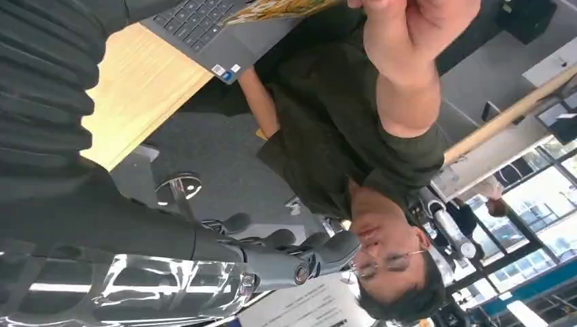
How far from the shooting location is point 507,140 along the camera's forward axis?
2225 mm

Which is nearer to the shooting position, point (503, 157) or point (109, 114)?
point (109, 114)

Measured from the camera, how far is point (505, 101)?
6.960ft

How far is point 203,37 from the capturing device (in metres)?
0.480

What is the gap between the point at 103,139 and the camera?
553 mm

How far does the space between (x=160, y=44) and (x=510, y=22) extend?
8.396 feet

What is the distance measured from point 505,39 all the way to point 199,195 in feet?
8.523

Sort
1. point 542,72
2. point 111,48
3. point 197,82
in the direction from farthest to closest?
point 542,72 → point 197,82 → point 111,48

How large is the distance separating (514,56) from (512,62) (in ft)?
0.152

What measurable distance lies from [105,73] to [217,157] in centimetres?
160.3

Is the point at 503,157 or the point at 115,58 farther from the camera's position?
the point at 503,157

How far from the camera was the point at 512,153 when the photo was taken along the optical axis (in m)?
2.193

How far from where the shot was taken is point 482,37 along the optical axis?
2262 mm

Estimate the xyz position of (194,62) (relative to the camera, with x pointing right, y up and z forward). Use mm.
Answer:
(-170, 186, 526)

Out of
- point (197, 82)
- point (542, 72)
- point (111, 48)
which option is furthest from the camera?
point (542, 72)

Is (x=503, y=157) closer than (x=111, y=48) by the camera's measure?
No

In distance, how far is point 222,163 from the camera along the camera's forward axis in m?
2.125

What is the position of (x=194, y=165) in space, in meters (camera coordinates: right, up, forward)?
(-0.641, 0.000, 2.001)

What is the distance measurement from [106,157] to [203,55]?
294 mm

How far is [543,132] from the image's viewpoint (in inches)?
83.55

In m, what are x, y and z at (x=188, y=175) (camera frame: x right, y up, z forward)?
(-0.696, -0.066, 2.041)

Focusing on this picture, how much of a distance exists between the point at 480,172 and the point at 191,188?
2.205 m

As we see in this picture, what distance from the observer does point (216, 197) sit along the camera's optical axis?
2429 millimetres
